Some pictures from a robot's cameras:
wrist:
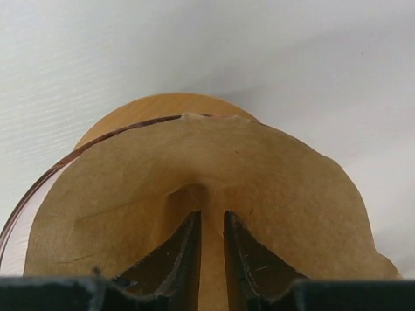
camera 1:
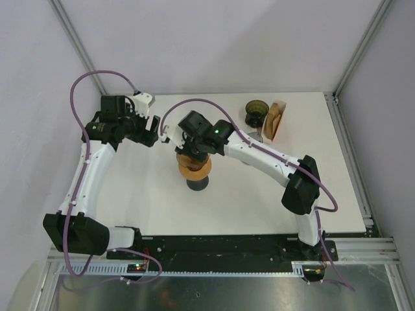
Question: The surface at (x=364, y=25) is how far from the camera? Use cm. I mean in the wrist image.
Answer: 30.4 centimetres

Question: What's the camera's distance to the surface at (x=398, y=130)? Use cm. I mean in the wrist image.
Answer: 32.9 centimetres

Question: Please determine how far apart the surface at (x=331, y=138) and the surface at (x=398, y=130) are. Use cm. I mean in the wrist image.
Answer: 7.0 centimetres

